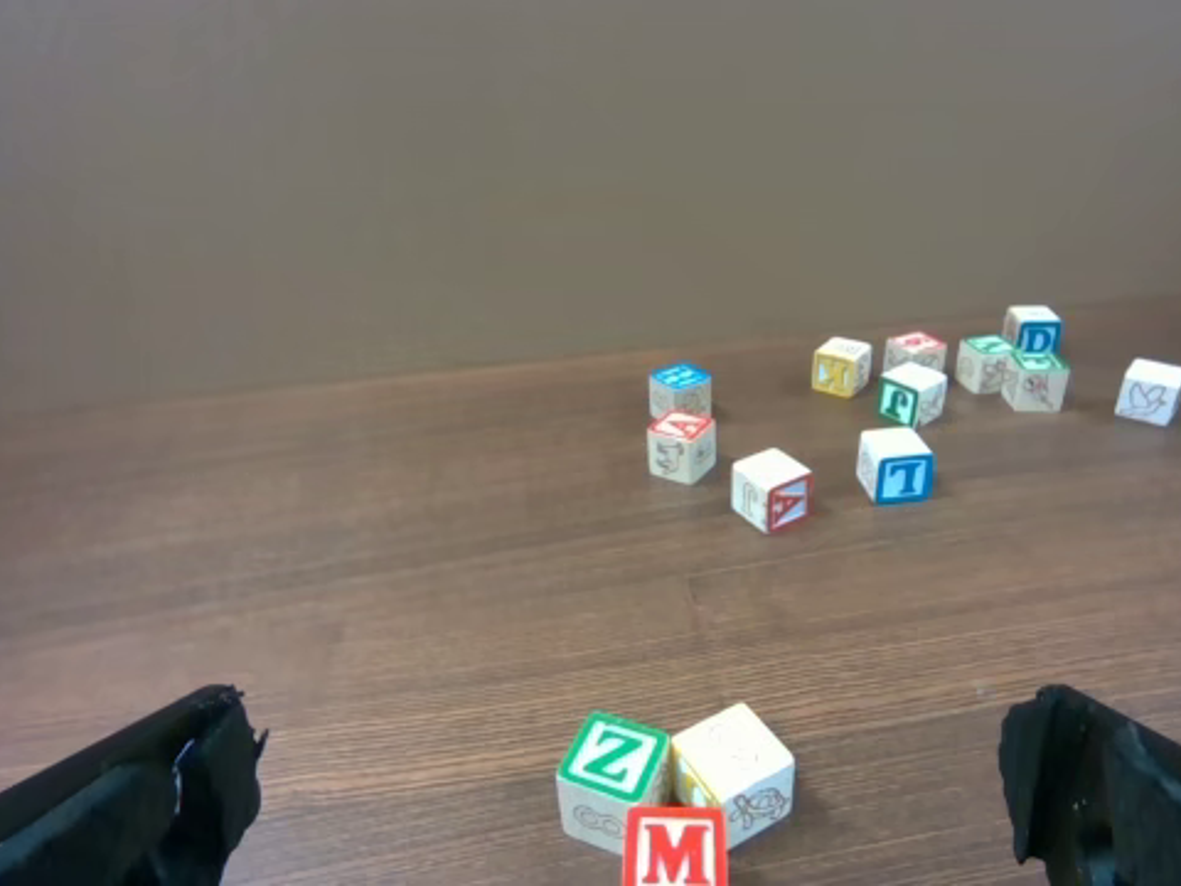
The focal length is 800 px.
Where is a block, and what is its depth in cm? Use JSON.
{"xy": [731, 761], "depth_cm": 25.8}
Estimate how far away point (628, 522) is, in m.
0.43
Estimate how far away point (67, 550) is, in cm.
42.8
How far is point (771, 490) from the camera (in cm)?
40.0
